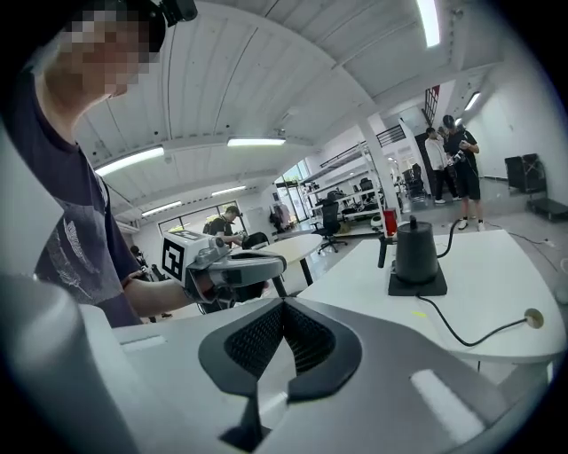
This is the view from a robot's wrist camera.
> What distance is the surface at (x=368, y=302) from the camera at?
Approximately 0.328 meters
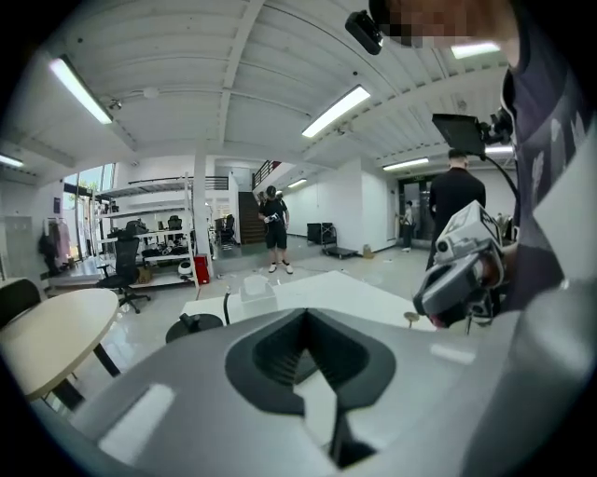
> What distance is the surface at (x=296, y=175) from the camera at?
Approximately 5.206 meters
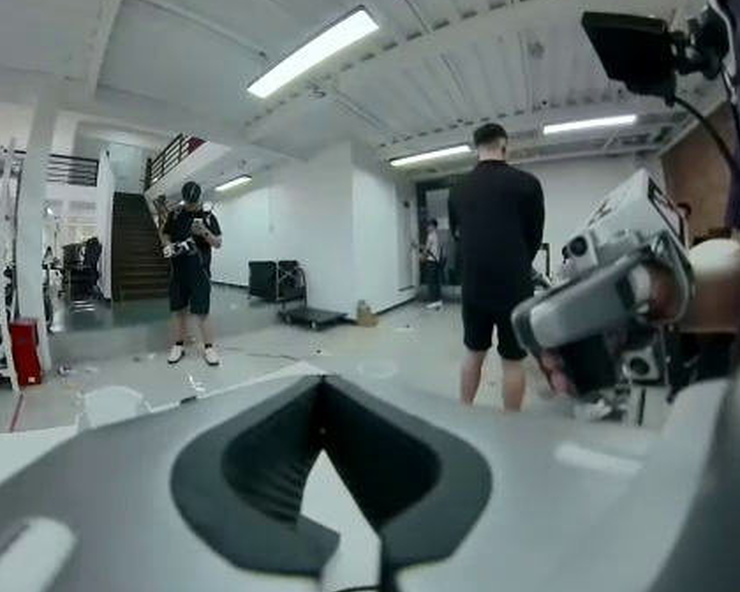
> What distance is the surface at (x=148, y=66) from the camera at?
Approximately 1.268 meters
